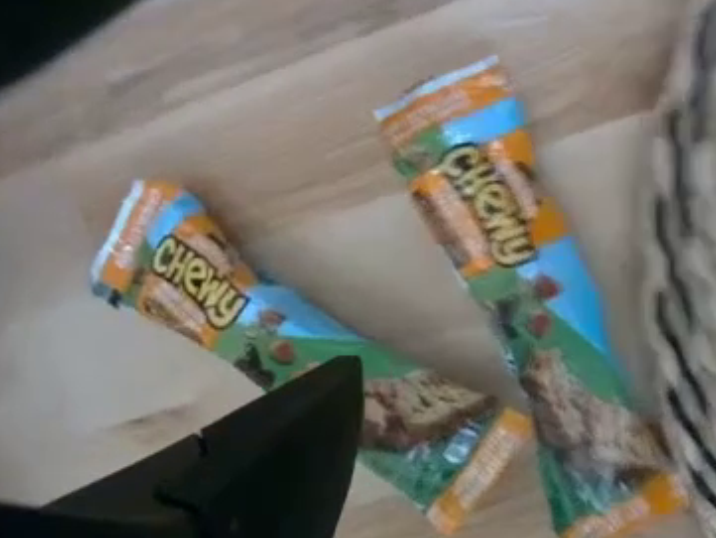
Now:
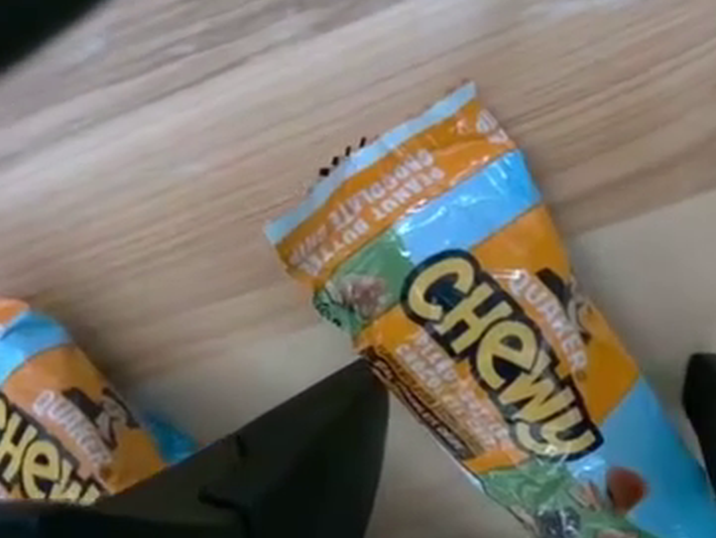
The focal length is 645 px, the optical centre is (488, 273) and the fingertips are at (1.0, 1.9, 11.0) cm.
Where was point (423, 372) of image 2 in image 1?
[445, 206]
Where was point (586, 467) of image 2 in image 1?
[527, 273]
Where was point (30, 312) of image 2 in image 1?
[184, 195]
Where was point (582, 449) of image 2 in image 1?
[525, 259]
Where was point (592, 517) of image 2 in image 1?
[526, 300]
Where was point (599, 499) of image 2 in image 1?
[531, 290]
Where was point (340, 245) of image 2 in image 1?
[410, 131]
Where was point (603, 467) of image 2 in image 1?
[536, 273]
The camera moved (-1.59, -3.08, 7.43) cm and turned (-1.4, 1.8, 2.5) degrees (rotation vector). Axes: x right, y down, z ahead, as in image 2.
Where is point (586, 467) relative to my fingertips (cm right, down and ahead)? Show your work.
Same point in image 1: (527, 273)
Lens distortion: small
With the camera's turn undone = (527, 273) rotated by (1.4, -1.8, -2.5) degrees = (506, 256)
Disparity in y = 256 - 467 = -211 px
Pixels from centre = 256 - 273 = -17 px
Depth = (focal length × move down - pixels from centre × move ahead) / disparity = (645 × (-3.08) - (-17) × 7.43) / (-211) = (-1986.6 - (-126.31)) / (-211) = -1860.29 / (-211) = 8.8 cm
Right of the camera = (x - centre x) × depth / focal length = (586 - 488) × 8.8 / 645 = 1.3 cm
Down from the camera = (y - centre y) × depth / focal length = (467 - 273) × 8.8 / 645 = 2.6 cm
Offset = (right, down, depth) - fingertips = (1.3, 2.6, 8.8) - (1.0, 1.9, 11.0) = (0.3, 0.7, -2.2) cm
Would closing now pinch that exact spot? yes
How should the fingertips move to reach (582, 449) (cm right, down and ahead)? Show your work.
Same point in image 1: (525, 259)
Lens distortion: small
With the camera's turn undone = (525, 259) rotated by (1.4, -1.8, -2.5) degrees = (504, 242)
Disparity in y = 242 - 449 = -207 px
Pixels from centre = 242 - 273 = -31 px
Depth = (focal length × move down - pixels from centre × move ahead) / disparity = (645 × (-3.08) - (-31) × 7.43) / (-207) = (-1986.6 - (-230.33)) / (-207) = -1756.27 / (-207) = 8.5 cm
Right of the camera = (x - centre x) × depth / focal length = (582 - 488) × 8.5 / 645 = 1.2 cm
Down from the camera = (y - centre y) × depth / focal length = (449 - 273) × 8.5 / 645 = 2.3 cm
Offset = (right, down, depth) - fingertips = (1.2, 2.3, 8.5) - (1.0, 1.9, 11.0) = (0.2, 0.4, -2.5) cm
Would closing now pinch that exact spot? yes
